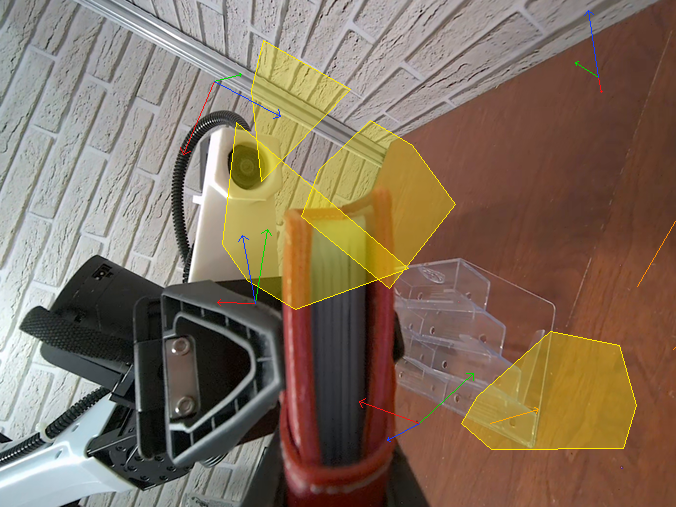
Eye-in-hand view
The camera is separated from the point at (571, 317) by 25.2 cm.
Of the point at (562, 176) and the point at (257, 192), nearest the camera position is the point at (257, 192).
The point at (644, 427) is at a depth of 19.3 cm.
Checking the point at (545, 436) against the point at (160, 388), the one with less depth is the point at (160, 388).
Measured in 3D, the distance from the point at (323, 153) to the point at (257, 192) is 65.8 cm.
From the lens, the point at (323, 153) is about 79.7 cm away.
